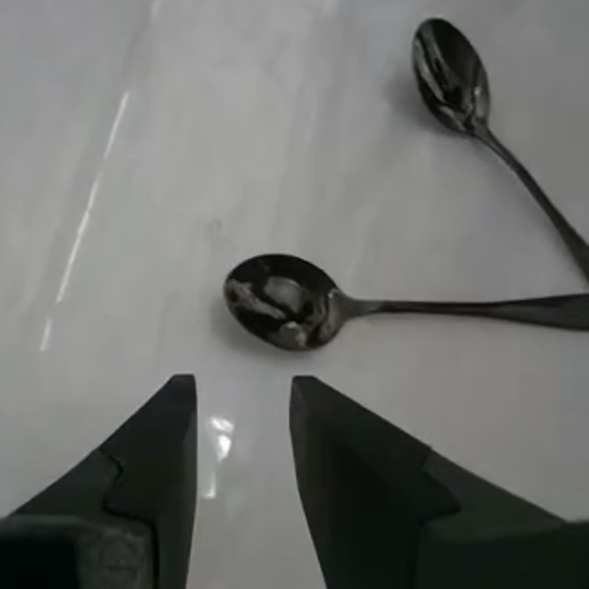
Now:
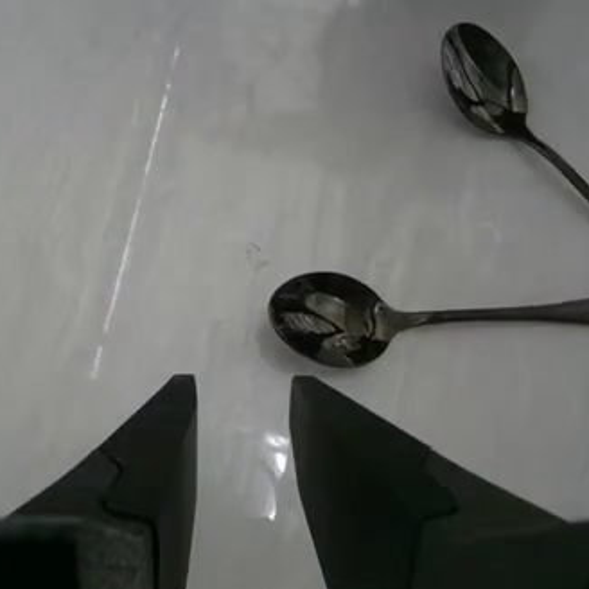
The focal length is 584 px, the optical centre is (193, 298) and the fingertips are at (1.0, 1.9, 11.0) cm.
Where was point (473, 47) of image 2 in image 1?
[443, 43]
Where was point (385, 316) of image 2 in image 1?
[338, 303]
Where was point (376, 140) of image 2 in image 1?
[340, 128]
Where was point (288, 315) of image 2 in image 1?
[243, 293]
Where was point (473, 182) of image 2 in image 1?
[431, 177]
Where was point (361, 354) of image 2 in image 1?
[313, 339]
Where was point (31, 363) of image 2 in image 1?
out of view
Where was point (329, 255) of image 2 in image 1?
[287, 237]
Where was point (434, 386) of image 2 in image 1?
[383, 373]
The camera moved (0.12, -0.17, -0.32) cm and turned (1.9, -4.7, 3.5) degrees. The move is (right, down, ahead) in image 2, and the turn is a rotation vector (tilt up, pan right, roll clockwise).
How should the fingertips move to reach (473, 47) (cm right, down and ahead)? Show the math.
In image 1: (443, 43)
Lens distortion: small
Without the rotation = (443, 43) rotated by (-1.9, 4.7, -3.5) degrees = (482, 40)
Disparity in x = 482 - 473 = 9 px, too small to triangulate
Depth by eye ≈ 26.4 cm
Right of the camera ≈ 12.8 cm
Down from the camera ≈ -11.5 cm
From the fingertips = (right, down, depth) - fingertips = (12.8, -11.5, 26.4) - (1.0, 1.9, 11.0) = (11.8, -13.4, 15.4) cm
Is that point where the fingertips would close? no
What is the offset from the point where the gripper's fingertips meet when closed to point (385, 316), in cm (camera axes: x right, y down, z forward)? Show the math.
In image 1: (338, 303)
Lens distortion: small
Without the rotation = (338, 303) rotated by (-1.9, 4.7, -3.5) degrees = (391, 312)
Disparity in x = 391 - 385 = 6 px, too small to triangulate
Depth by eye ≈ 23.2 cm
Right of the camera = (x - centre x) · depth / focal length = (385 - 193) · 23.2 / 584 = 7.6 cm
Down from the camera = (y - centre y) · depth / focal length = (316 - 298) · 23.2 / 584 = 0.7 cm
From the fingertips = (right, down, depth) - fingertips = (7.6, 0.7, 23.2) - (1.0, 1.9, 11.0) = (6.6, -1.2, 12.2) cm
Is that point where the fingertips would close? no
